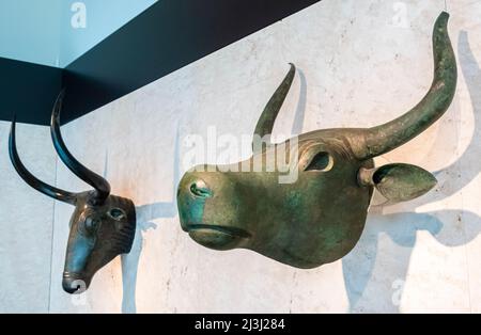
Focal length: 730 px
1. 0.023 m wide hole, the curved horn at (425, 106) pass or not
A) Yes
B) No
B
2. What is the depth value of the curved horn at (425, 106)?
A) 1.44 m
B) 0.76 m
A
